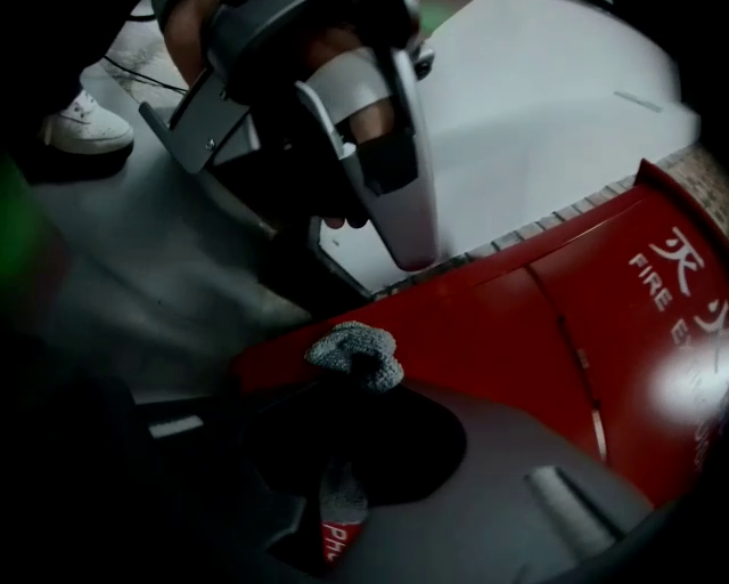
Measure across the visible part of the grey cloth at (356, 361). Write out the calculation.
Real size ≈ 3.4 cm
Opposite edges: (348, 379), (372, 328)
Size in pixels = √((372 − 348)² + (379 − 328)²) = 56 px
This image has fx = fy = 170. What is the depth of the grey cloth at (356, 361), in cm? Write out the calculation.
Depth = focal length × real size / size in pixels = 170 × 3.4 / 56 = 10.3 cm
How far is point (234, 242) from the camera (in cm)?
30.3
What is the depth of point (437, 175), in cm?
22.3
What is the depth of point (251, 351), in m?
0.200
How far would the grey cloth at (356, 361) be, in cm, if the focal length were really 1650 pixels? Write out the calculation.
Depth = focal length × real size / size in pixels = 1650 × 3.4 / 56 = 100.2 cm
